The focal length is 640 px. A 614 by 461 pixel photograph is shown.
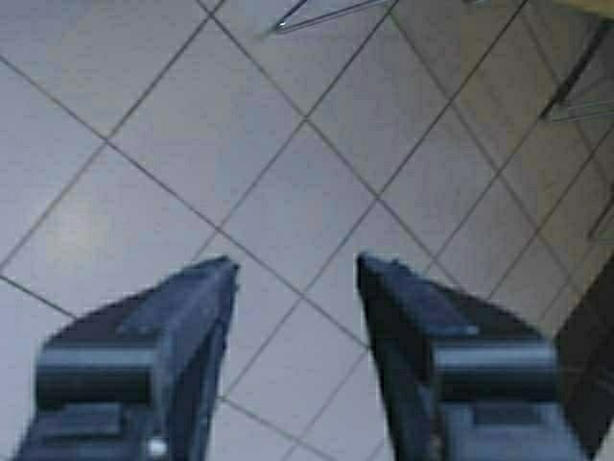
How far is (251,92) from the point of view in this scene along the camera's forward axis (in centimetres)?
124.8

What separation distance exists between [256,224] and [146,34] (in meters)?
0.440

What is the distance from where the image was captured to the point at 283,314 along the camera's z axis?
147.6cm

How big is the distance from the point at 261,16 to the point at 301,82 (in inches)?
6.10

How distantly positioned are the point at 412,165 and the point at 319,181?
26.3 cm

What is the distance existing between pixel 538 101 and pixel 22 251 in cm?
132.0

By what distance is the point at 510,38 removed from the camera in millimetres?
1571

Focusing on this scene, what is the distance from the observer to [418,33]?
4.633ft

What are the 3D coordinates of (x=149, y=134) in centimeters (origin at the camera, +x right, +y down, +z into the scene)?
(-29.3, -21.5, 116.4)

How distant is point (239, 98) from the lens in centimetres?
123.8

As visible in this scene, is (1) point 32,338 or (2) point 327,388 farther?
(2) point 327,388

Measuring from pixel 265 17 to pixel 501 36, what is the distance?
0.653m

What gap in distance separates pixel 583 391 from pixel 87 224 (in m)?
1.608

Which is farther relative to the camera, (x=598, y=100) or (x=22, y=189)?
(x=598, y=100)

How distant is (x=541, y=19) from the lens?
5.280 feet

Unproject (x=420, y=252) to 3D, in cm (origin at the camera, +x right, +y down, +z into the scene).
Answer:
(28.7, -0.1, 164.8)

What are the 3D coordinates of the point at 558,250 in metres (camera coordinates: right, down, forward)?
(0.768, -0.008, 1.964)

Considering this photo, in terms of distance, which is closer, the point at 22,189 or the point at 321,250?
the point at 22,189

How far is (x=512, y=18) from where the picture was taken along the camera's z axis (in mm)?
1553

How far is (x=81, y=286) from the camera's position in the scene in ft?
3.867

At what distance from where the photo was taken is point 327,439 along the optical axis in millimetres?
1692
